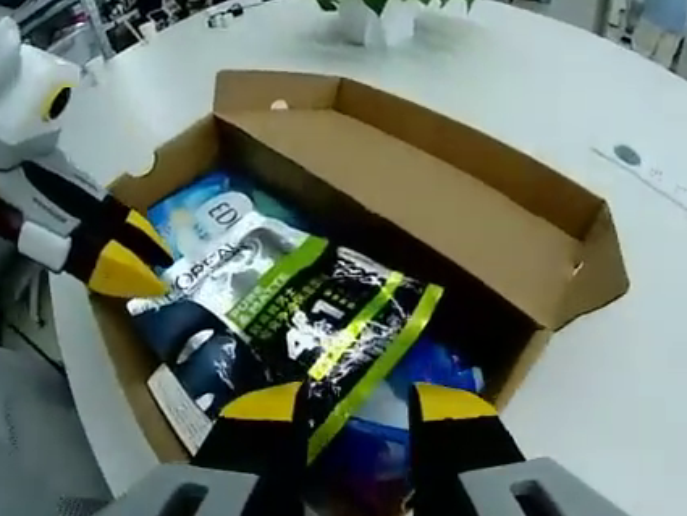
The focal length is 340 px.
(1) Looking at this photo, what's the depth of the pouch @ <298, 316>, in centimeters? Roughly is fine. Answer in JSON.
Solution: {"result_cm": 17}
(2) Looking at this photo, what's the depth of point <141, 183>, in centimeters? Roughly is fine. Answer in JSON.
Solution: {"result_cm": 24}
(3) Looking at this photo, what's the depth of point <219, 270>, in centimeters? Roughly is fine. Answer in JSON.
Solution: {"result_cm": 21}
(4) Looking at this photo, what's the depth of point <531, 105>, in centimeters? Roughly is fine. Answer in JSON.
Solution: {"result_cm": 36}
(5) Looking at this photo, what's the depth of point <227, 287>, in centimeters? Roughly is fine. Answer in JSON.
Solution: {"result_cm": 19}
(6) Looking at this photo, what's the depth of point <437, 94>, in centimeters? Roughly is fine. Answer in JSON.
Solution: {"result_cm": 39}
